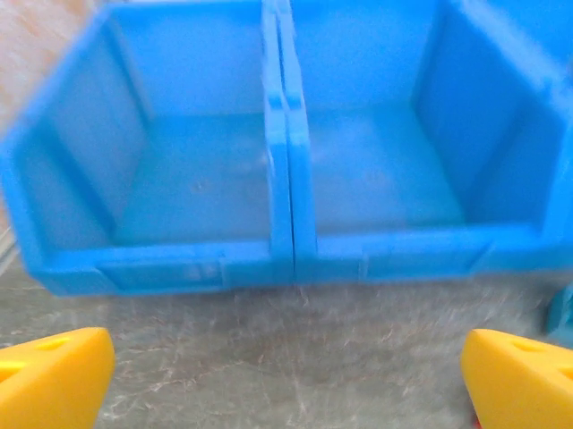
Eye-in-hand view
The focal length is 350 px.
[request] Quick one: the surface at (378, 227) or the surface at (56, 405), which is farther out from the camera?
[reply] surface at (378, 227)
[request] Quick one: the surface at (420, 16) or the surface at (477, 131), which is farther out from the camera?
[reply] surface at (420, 16)
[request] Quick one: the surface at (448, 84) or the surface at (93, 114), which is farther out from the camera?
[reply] surface at (448, 84)
